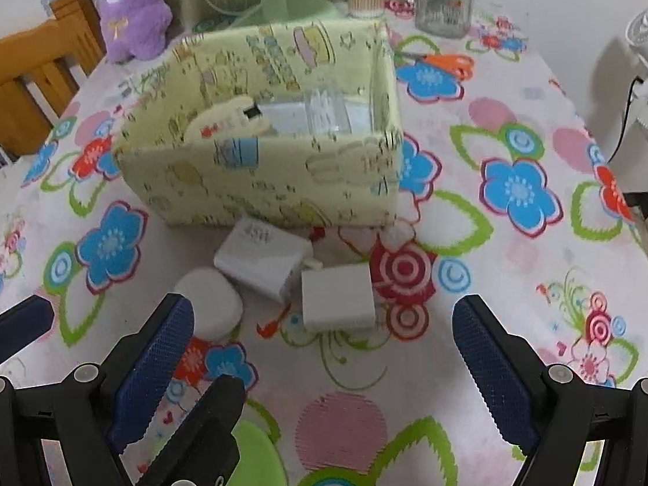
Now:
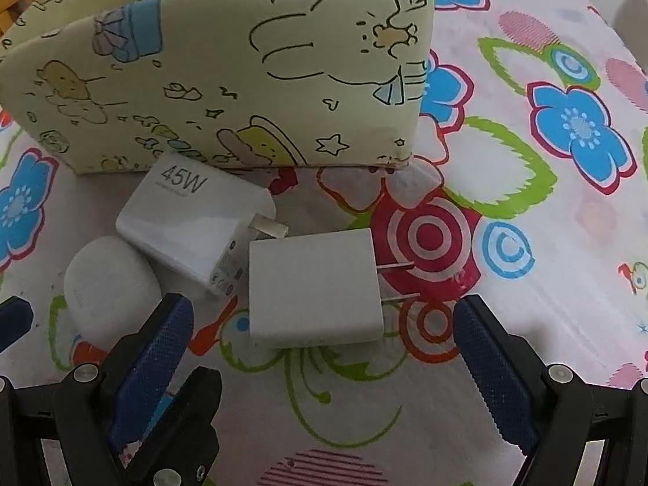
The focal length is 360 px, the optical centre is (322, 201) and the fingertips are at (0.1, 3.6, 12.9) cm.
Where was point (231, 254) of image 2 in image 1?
[290, 278]
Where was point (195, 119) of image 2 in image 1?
[268, 199]
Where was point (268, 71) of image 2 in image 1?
[314, 179]
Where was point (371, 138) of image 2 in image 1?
[369, 212]
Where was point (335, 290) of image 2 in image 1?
[349, 297]
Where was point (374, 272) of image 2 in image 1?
[370, 288]
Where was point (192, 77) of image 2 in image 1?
[271, 180]
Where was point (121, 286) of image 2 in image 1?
[219, 301]
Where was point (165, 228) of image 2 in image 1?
[250, 264]
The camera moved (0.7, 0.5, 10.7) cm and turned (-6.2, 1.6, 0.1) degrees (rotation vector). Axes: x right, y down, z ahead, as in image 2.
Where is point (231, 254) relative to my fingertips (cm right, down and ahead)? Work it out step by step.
In image 1: (290, 278)
Lens distortion: small
Without the rotation = (290, 278) rotated by (6.2, -1.6, -0.1) degrees = (281, 238)
Disparity in x = 281 − 231 = 50 px
Pixels from centre = 281 − 322 = -41 px
Depth = (focal length × move right − pixels from centre × move ahead) ÷ disparity = (360 × 0.7 − (-41) × 10.7) ÷ 50 = (252 − (-438.7)) ÷ 50 = 690.7 ÷ 50 = 13.8 cm
Right of the camera = (x − centre x) × depth ÷ focal length = (231 − 322) × 13.8 ÷ 360 = -3.5 cm
Down from the camera = (y − centre y) × depth ÷ focal length = (254 − 201) × 13.8 ÷ 360 = 2.0 cm
Offset = (right, down, depth) − fingertips = (-3.5, 2.0, 13.8) − (0.1, 3.6, 12.9) = (-3.6, -1.6, 0.9) cm
If I closed now, would that point be between the fingertips? maybe
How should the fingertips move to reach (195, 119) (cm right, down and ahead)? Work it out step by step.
In image 1: (268, 199)
Lens distortion: too large to triangulate
Depth ≈ 13.2 cm
Right of the camera ≈ -4.9 cm
Down from the camera ≈ -3.2 cm
Offset = (right, down, depth) − fingertips = (-4.9, -3.2, 13.2) − (0.1, 3.6, 12.9) = (-5.0, -6.8, 0.3) cm
If I closed now, would that point be between the fingertips? no
